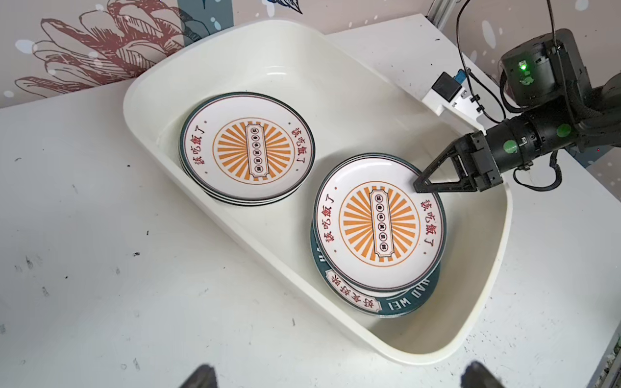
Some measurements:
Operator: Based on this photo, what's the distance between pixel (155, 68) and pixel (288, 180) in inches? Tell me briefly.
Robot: Measured in 3D, the distance from pixel (155, 68) to pixel (288, 180) is 8.2 inches.
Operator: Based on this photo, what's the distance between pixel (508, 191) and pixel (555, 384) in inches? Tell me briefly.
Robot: Measured in 3D, the distance from pixel (508, 191) to pixel (555, 384) is 9.5 inches.
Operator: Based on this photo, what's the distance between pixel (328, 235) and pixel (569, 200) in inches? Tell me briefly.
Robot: Measured in 3D, the distance from pixel (328, 235) to pixel (569, 200) is 19.5 inches.
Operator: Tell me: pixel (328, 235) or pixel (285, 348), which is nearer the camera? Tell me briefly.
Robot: Of pixel (328, 235) and pixel (285, 348), nearest the camera position is pixel (285, 348).
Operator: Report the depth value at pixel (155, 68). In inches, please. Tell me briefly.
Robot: Pixel (155, 68) appears at a camera distance of 16.8 inches.
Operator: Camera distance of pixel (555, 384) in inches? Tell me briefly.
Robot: Pixel (555, 384) is at a depth of 16.0 inches.
